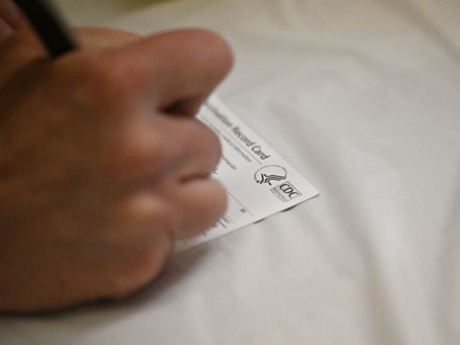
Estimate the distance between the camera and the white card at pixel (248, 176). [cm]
~31.4 centimetres

